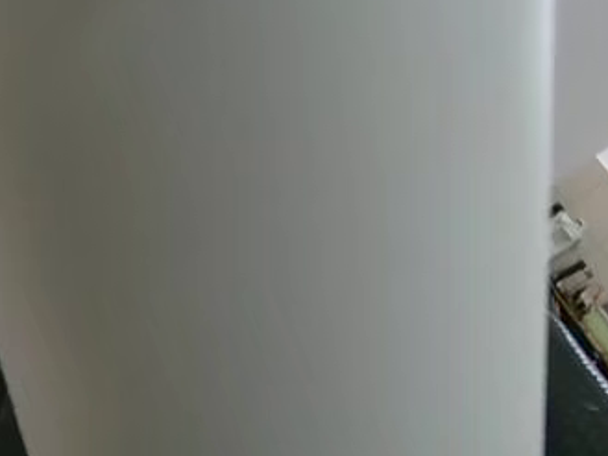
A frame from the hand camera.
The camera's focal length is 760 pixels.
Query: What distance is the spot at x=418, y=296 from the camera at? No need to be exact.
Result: 0.05 m.
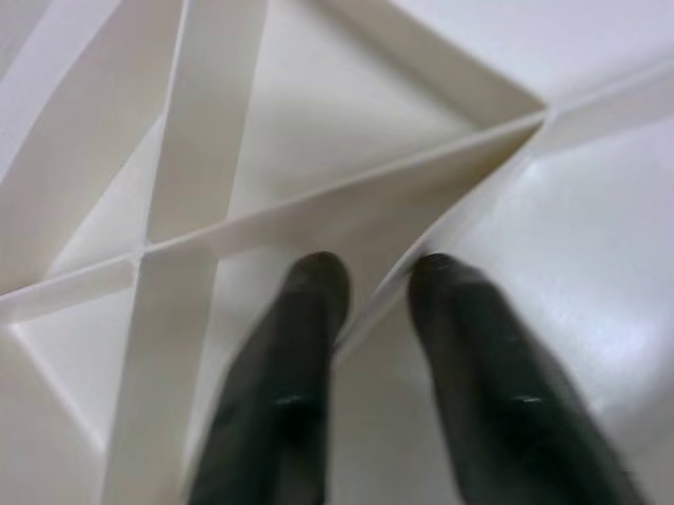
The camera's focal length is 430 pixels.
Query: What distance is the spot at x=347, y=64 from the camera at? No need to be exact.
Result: 0.13 m.
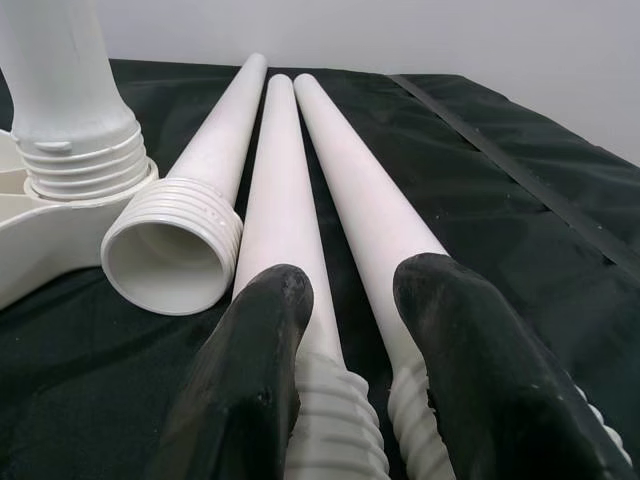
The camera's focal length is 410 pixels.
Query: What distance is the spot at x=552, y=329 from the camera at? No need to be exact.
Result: 0.18 m.
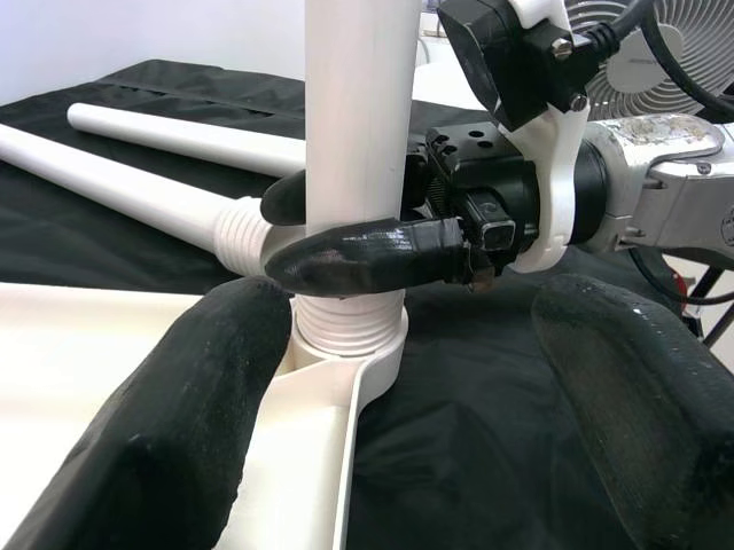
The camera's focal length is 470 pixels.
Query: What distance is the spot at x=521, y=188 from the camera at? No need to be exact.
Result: 0.17 m.
